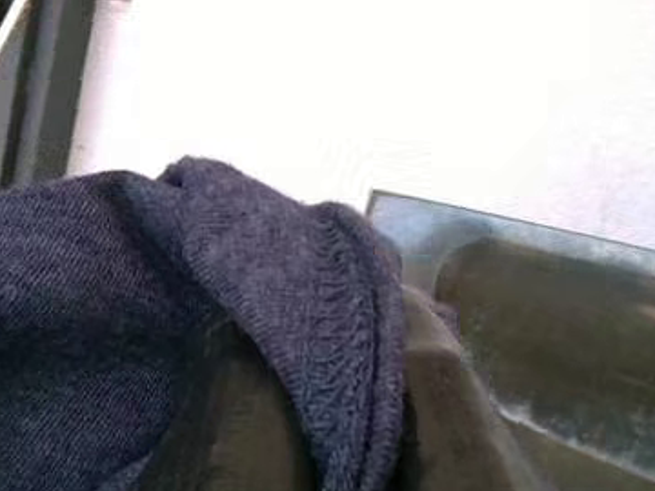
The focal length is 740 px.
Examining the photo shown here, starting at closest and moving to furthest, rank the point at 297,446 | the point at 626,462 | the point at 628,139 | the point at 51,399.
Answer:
the point at 297,446 → the point at 51,399 → the point at 626,462 → the point at 628,139

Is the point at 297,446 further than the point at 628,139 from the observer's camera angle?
No

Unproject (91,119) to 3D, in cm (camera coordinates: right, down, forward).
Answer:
(-22.1, -11.9, 67.8)

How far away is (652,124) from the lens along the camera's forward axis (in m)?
0.553

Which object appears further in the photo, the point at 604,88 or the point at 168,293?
the point at 604,88

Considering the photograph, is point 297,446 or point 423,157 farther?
point 423,157

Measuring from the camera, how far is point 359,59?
0.605 m

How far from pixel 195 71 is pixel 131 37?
7.4cm

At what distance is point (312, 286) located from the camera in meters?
0.072

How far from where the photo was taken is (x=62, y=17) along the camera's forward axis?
65.4cm

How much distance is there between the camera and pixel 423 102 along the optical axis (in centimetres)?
59.1

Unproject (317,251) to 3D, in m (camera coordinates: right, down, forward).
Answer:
(-0.001, 0.001, 0.077)

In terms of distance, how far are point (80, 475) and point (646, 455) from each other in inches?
16.59

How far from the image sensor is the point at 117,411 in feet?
0.280

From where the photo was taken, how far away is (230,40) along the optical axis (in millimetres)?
638

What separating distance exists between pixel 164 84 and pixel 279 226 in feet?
2.007

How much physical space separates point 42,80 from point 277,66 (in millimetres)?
224

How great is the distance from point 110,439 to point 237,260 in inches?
1.15

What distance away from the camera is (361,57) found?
1.982ft

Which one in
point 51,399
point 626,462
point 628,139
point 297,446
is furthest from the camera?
point 628,139

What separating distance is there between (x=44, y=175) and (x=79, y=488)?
65.0 centimetres

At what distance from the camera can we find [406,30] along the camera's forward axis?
0.593 meters

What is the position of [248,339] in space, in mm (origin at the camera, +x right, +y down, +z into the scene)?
(-8, 9, 71)
